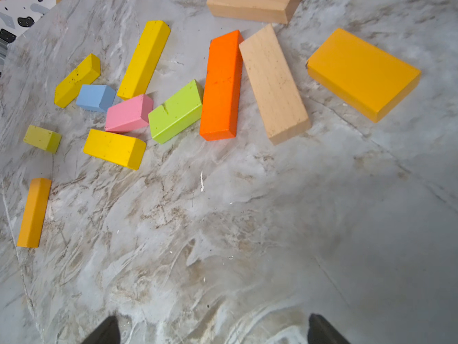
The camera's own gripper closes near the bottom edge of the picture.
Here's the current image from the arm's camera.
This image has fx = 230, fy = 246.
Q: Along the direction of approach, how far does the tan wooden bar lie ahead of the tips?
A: 124 mm.
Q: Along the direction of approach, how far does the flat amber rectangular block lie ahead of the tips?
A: 97 mm.
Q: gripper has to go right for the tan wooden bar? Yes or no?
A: Yes.
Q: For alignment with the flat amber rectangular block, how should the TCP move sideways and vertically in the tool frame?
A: Right by 90 mm and up by 87 mm.
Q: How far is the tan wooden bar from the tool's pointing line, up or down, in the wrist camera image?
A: Up by 80 mm.
